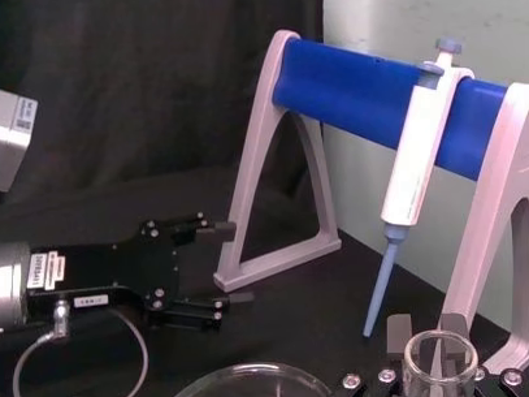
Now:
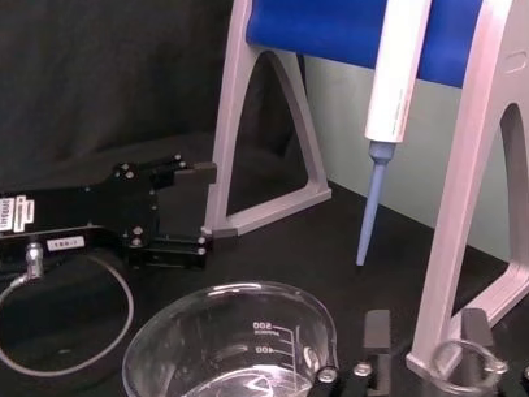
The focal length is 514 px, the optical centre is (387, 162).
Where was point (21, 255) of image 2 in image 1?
[49, 312]
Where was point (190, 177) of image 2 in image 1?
[210, 235]
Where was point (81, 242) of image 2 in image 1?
[105, 300]
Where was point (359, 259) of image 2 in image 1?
[366, 330]
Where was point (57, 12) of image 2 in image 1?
[93, 49]
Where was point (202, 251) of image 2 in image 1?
[218, 316]
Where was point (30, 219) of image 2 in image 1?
[60, 276]
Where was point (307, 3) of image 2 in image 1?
[334, 75]
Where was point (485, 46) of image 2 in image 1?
[501, 147]
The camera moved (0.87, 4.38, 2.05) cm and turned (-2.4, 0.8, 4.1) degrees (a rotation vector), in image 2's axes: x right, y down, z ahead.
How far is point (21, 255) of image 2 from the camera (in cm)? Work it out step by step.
Match in image 1: (49, 312)
Lens distortion: small
Without the rotation = (49, 312) rotated by (2.4, -0.8, -4.1) degrees = (54, 314)
Disparity in y = 314 - 255 = 59 px
Pixels from centre = 314 - 162 = 152 px
Depth = (focal length * move down - pixels from centre * move ahead) / disparity = (514 * 4.38 - 152 * 2.05) / 59 = (2251.32 - 311.6) / 59 = 1939.72 / 59 = 32.9 cm
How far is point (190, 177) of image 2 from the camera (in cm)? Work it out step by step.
Match in image 1: (210, 235)
Lens distortion: small
Without the rotation = (210, 235) rotated by (2.4, -0.8, -4.1) degrees = (208, 226)
Disparity in y = 226 - 177 = 49 px
Pixels from centre = 226 - 162 = 64 px
Depth = (focal length * move down - pixels from centre * move ahead) / disparity = (514 * 4.38 - 64 * 2.05) / 49 = (2251.32 - 131.2) / 49 = 2120.12 / 49 = 43.3 cm
